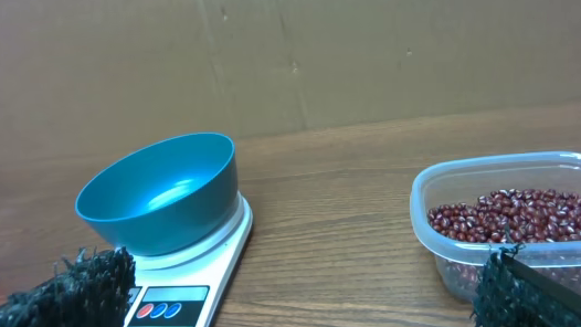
The hand-frame displacement from the fingertips to the white scale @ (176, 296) is 4.8 inches to the left, 7.7 inches down and 6.4 inches forward.
The gripper's remaining advance to be level with the blue bowl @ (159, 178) is 12.4 inches.
To reach the blue bowl, the hand has to go left.
